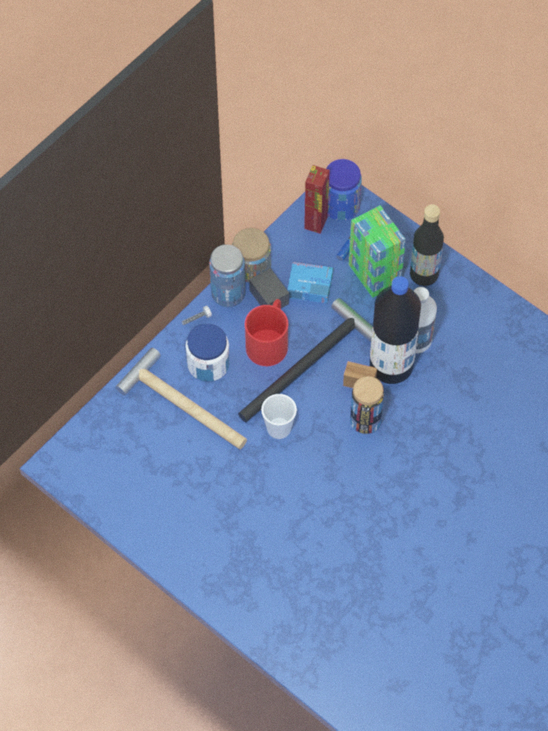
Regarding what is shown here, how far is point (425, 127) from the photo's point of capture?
190.08 inches

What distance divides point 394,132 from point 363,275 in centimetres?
115.9

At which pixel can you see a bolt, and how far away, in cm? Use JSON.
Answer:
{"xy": [195, 317], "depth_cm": 372.7}

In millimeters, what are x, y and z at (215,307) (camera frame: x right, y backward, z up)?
(-118, -3757, 118)

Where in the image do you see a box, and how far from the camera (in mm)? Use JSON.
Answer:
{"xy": [310, 282], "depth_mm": 3750}

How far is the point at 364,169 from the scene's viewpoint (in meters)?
4.764

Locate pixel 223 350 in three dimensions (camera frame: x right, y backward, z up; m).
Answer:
(-0.098, -3.602, 0.030)

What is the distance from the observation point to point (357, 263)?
374.8cm

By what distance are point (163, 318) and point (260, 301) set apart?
84.2 cm

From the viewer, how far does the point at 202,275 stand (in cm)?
461.1

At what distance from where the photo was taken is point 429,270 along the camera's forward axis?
3.727m

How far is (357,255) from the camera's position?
3.723m

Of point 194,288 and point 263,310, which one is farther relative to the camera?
point 194,288

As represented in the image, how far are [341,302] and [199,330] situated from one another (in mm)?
309

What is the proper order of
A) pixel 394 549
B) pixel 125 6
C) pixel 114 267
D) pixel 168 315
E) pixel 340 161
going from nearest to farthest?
pixel 394 549 < pixel 340 161 < pixel 114 267 < pixel 168 315 < pixel 125 6

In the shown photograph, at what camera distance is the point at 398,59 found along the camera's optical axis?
16.193 feet

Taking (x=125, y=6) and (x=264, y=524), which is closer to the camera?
(x=264, y=524)

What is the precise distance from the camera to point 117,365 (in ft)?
14.728

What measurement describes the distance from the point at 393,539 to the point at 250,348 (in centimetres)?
47.9
